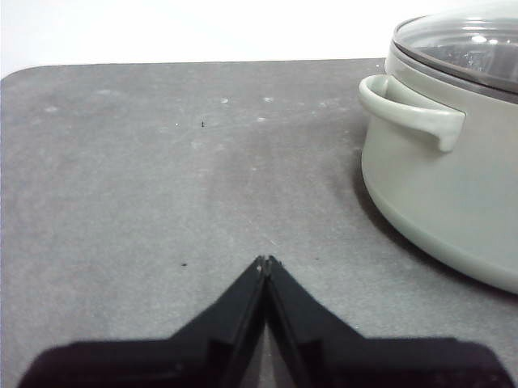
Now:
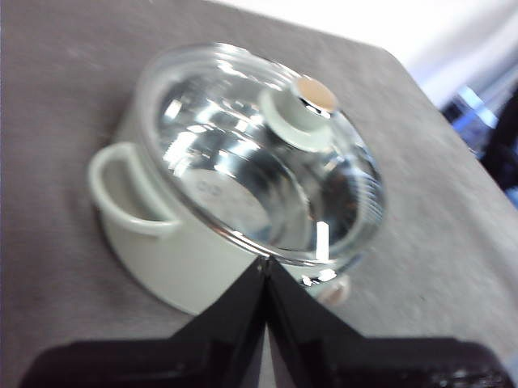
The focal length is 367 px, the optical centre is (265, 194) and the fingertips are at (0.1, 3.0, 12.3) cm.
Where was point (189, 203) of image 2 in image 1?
[474, 81]
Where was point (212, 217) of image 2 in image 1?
[507, 84]
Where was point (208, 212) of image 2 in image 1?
[500, 82]
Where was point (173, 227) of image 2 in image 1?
[457, 120]
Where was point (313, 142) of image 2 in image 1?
out of view
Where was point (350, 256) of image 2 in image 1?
out of view
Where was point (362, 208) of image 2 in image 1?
out of view
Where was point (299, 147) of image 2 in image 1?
out of view
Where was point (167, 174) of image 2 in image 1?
[438, 64]
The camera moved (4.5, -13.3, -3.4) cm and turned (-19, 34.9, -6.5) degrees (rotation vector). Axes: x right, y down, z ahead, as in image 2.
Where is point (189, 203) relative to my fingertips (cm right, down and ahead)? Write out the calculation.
Match in image 1: (474, 81)
Lens distortion: small
Corrected for the turn = (474, 81) rotated by (19, -34.9, 6.5) degrees = (259, -32)
Parallax in y = -32 − 203 = -235 px
Pixels from centre = -32 − 194 = -226 px
Depth = (focal length × move down − pixels from centre × move ahead) ÷ parallax = (367 × (-13.3) − (-226) × (-3.4)) ÷ (-235) = (-4881.1 − 768.4) ÷ (-235) = -5649.5 ÷ (-235) = 24.0 cm
Right of the camera = (x − centre x) × depth ÷ focal length = (189 − 265) × 24.0 ÷ 367 = -5.0 cm
Down from the camera = (y − centre y) × depth ÷ focal length = (203 − 194) × 24.0 ÷ 367 = 0.6 cm
Offset = (right, down, depth) − fingertips = (-5.0, 0.6, 24.0) − (0.1, 3.0, 12.3) = (-5.1, -2.4, 11.7) cm
Between the fingers? no
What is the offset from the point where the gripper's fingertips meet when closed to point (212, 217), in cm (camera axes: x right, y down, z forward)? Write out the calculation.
Match in image 1: (507, 84)
Lens distortion: small
Corrected for the turn = (507, 84) rotated by (19, -34.9, 6.5) degrees = (284, -17)
Parallax in y = -17 − 217 = -234 px
Pixels from centre = -17 − 194 = -211 px
Depth = (focal length × move down − pixels from centre × move ahead) ÷ parallax = (367 × (-13.3) − (-211) × (-3.4)) ÷ (-234) = (-4881.1 − 717.4) ÷ (-234) = -5598.5 ÷ (-234) = 23.9 cm
Right of the camera = (x − centre x) × depth ÷ focal length = (212 − 265) × 23.9 ÷ 367 = -3.5 cm
Down from the camera = (y − centre y) × depth ÷ focal length = (217 − 194) × 23.9 ÷ 367 = 1.5 cm
Offset = (right, down, depth) − fingertips = (-3.5, 1.5, 23.9) − (0.1, 3.0, 12.3) = (-3.6, -1.5, 11.6) cm
Between the fingers? no
